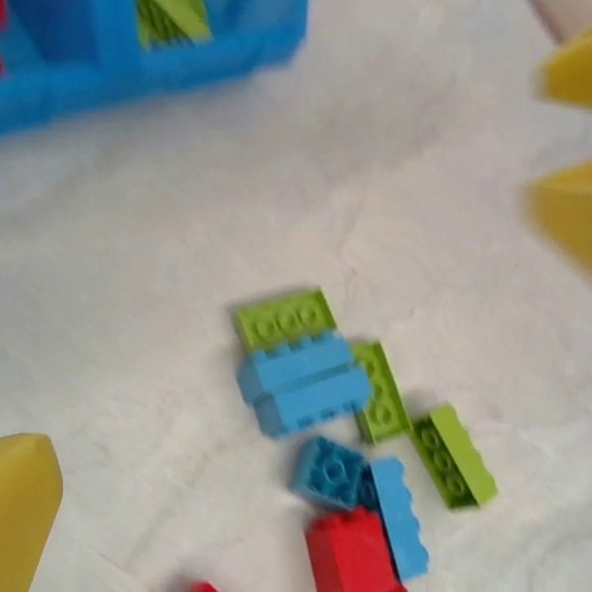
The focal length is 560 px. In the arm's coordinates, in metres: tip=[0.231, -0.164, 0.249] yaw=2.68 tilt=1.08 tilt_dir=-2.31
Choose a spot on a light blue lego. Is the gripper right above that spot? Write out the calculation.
Light blue lego: at (270, 371)
Where the gripper would land: (108, 551)
Error right in the image ~ 0.066 m
Error up in the image ~ 0.092 m
Image right, in the arm's axes = (cos(yaw), sin(yaw)) = (cos(2.68), sin(2.68)) = (-0.895, 0.445)
Image up, in the arm's axes = (-sin(yaw), cos(yaw)) = (-0.445, -0.895)
Move = error right * image right + error up * image up = 0.066 * (-0.895, 0.445) + 0.092 * (-0.445, -0.895) = (-0.100, -0.053) m
Target = tip + move = (0.231, -0.164) + (-0.100, -0.053) = (0.131, -0.217) m
Distance to move = sqrt((-0.100)**2 + (-0.053)**2) = 0.113 m
Lined up (within 0.02 m)? 0.113 >= 0.02, so no
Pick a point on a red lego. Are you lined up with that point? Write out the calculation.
Red lego: at (346, 545)
Where the gripper would land: (108, 551)
Error right in the image ~ 0.114 m
Error up in the image ~ 0.004 m
Image right, in the arm's axes = (cos(yaw), sin(yaw)) = (cos(2.68), sin(2.68)) = (-0.895, 0.445)
Image up, in the arm's axes = (-sin(yaw), cos(yaw)) = (-0.445, -0.895)
Move = error right * image right + error up * image up = 0.114 * (-0.895, 0.445) + 0.004 * (-0.445, -0.895) = (-0.104, 0.047) m
Target = tip + move = (0.231, -0.164) + (-0.104, 0.047) = (0.127, -0.117) m
Distance to move = sqrt((-0.104)**2 + 0.047**2) = 0.114 m
Lined up (within 0.02 m)? 0.114 >= 0.02, so no
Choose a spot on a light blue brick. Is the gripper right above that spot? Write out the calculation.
Light blue brick: at (289, 412)
Where the gripper would land: (108, 551)
Error right in the image ~ 0.078 m
Error up in the image ~ 0.070 m
Image right, in the arm's axes = (cos(yaw), sin(yaw)) = (cos(2.68), sin(2.68)) = (-0.895, 0.445)
Image up, in the arm's axes = (-sin(yaw), cos(yaw)) = (-0.445, -0.895)
Move = error right * image right + error up * image up = 0.078 * (-0.895, 0.445) + 0.070 * (-0.445, -0.895) = (-0.101, -0.028) m
Target = tip + move = (0.231, -0.164) + (-0.101, -0.028) = (0.130, -0.192) m
Distance to move = sqrt((-0.101)**2 + (-0.028)**2) = 0.105 m
Lined up (within 0.02 m)? 0.105 >= 0.02, so no
